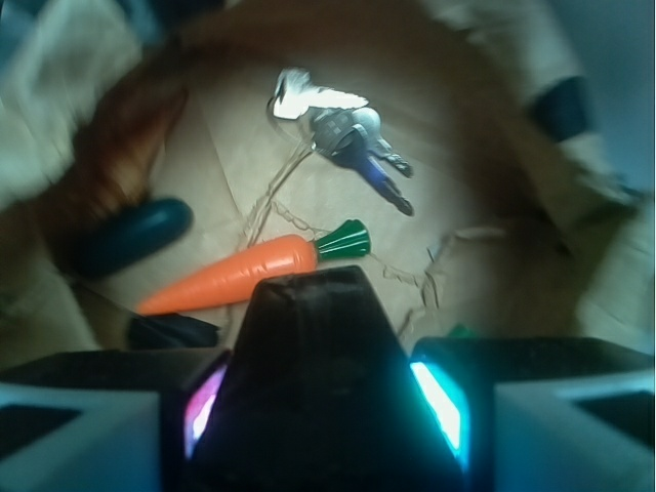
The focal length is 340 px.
**Question:** Point (28, 269) is it farther from camera than point (286, 51)?
[a] Yes
[b] No
**Answer:** [b] No

**Question:** how far away is the carrot at (241, 275) from the camera in this shot
[a] 0.177 m
[b] 0.272 m
**Answer:** [a] 0.177 m

**Question:** Estimate how far from the lens point (516, 133) is.
[a] 0.075 m
[b] 0.039 m
[c] 0.145 m
[d] 0.020 m
**Answer:** [c] 0.145 m

**Question:** What depth would a depth sensor at the camera report for the keys at (338, 128)?
[a] 0.109 m
[b] 0.195 m
[c] 0.620 m
[d] 0.347 m
**Answer:** [b] 0.195 m

**Question:** How far off is point (238, 36) from whoever took this picture?
[a] 0.069 m
[b] 0.184 m
[c] 0.300 m
[d] 0.113 m
**Answer:** [b] 0.184 m

**Question:** Q: distance between point (316, 139) and the carrot at (241, 275)?
[a] 0.089 m
[b] 0.041 m
[c] 0.193 m
[d] 0.419 m
**Answer:** [a] 0.089 m

**Question:** Measured from the camera, is point (530, 64) farther than point (316, 139)?
[a] Yes
[b] No
**Answer:** [b] No

